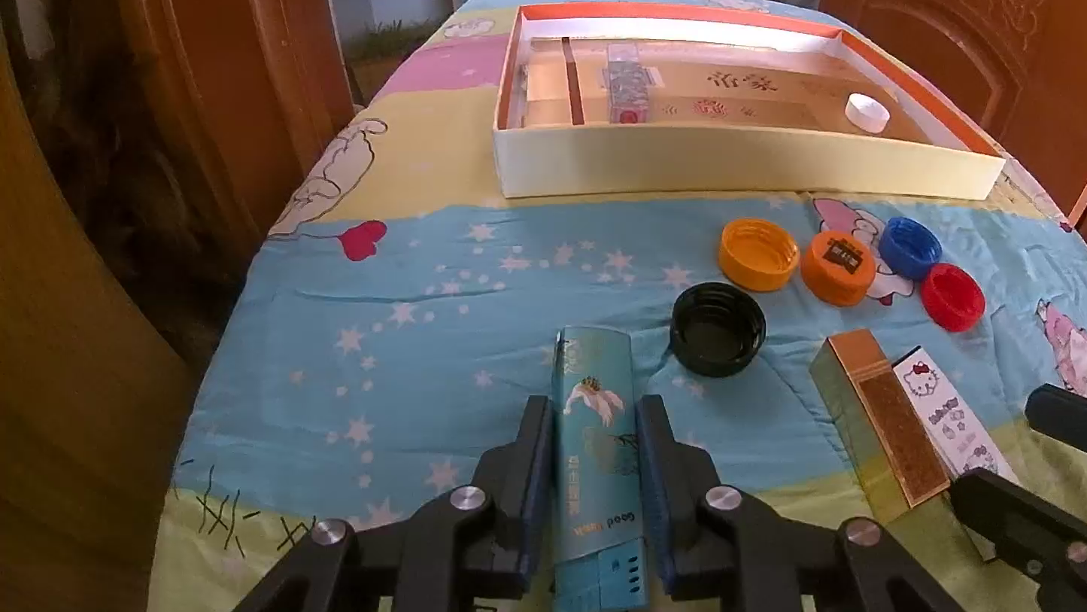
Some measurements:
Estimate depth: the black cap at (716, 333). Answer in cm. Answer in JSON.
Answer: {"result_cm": 14.4}
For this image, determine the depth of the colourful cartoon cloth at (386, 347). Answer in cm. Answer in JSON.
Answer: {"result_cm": 14.0}
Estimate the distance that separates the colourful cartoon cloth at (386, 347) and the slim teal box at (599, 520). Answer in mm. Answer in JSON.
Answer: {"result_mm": 88}
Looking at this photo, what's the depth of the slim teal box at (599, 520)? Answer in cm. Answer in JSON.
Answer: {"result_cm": 10.1}
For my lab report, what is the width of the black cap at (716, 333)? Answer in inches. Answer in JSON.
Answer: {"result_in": 1.2}
